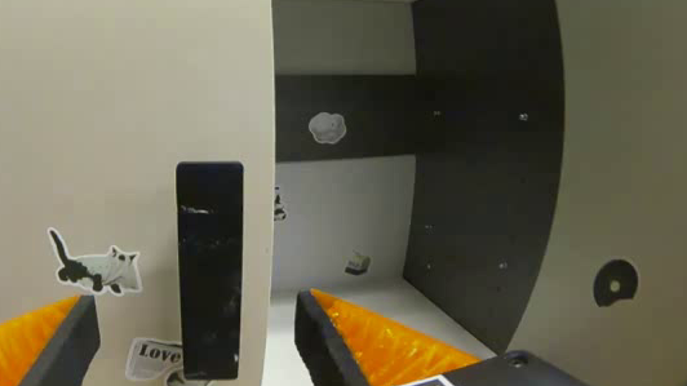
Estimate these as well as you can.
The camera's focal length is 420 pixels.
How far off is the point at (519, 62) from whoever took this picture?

About 35.6 centimetres.

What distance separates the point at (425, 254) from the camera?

About 59.2 centimetres.

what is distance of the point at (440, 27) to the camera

About 48.1 centimetres.

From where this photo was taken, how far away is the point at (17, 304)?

About 19.9 centimetres.

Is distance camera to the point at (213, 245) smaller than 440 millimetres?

Yes.

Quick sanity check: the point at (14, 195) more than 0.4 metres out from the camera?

No.

